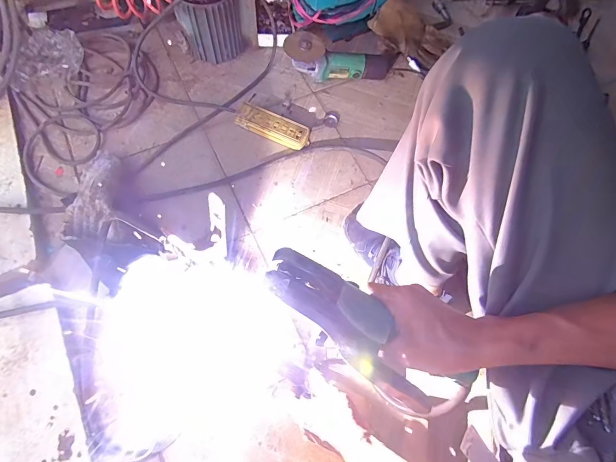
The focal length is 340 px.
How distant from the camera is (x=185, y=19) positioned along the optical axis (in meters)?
0.80

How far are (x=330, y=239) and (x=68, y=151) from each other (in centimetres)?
62.4

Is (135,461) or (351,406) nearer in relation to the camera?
(351,406)

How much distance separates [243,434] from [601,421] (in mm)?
513

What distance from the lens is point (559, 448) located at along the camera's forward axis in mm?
281

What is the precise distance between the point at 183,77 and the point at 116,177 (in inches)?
13.19

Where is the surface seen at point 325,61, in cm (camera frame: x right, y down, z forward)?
(4.4, -41.1, 82.8)

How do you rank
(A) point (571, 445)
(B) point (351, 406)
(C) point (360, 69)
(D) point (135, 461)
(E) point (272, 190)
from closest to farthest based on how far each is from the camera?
1. (A) point (571, 445)
2. (B) point (351, 406)
3. (D) point (135, 461)
4. (E) point (272, 190)
5. (C) point (360, 69)

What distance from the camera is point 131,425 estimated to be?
593 millimetres

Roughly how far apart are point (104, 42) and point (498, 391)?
111.5cm

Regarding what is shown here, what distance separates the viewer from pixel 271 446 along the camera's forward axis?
588mm

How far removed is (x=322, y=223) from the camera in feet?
2.46

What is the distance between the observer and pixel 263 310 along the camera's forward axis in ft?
2.28

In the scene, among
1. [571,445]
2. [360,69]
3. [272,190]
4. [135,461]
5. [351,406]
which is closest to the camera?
[571,445]

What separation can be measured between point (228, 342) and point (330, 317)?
16.48 inches

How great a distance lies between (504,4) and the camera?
3.454 ft

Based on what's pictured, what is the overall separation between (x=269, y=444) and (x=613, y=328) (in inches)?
20.78

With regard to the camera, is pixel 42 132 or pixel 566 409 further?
pixel 42 132

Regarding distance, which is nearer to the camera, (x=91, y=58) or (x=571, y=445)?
(x=571, y=445)

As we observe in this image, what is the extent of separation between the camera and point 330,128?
32.92 inches

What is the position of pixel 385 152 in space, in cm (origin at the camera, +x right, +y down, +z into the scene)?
(18.6, -18.8, 81.3)

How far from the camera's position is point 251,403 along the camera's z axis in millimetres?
621

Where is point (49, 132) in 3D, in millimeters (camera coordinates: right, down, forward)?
(-596, -228, 787)
